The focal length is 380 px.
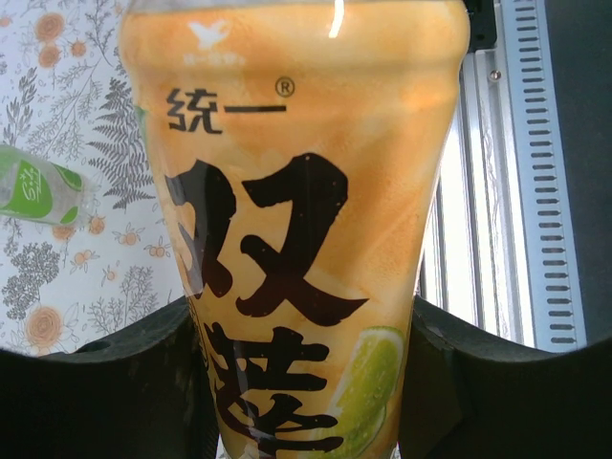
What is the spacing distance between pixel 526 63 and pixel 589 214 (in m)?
0.157

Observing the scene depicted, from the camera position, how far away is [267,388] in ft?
0.246

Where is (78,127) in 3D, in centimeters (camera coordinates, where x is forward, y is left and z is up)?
(42.3, 25.5, 11.7)

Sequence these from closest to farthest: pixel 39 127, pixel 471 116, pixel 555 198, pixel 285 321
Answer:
pixel 285 321 → pixel 555 198 → pixel 471 116 → pixel 39 127

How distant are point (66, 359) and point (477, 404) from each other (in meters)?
0.068

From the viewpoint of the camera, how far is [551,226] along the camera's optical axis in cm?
33.3

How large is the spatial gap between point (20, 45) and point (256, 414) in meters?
0.573

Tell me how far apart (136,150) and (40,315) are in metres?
0.200

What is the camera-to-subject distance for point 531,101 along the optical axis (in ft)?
1.169

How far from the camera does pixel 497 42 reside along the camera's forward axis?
37.0 cm

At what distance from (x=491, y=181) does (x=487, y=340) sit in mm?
309

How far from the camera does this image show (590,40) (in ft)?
1.175

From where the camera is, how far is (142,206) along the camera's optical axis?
15.49 inches

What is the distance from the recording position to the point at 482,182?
1.143 feet

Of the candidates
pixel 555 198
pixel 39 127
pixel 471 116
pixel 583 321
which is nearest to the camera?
pixel 583 321

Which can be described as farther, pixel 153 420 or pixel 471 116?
pixel 471 116

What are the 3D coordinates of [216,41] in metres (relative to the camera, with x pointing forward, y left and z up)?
(0.051, 0.012, 0.026)

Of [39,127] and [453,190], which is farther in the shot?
[39,127]

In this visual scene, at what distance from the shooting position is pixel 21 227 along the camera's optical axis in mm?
410

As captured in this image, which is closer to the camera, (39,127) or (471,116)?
(471,116)

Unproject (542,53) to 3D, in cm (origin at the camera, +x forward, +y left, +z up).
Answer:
(36.2, -23.5, 17.3)

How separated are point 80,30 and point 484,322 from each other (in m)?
0.550

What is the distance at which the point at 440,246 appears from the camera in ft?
1.127
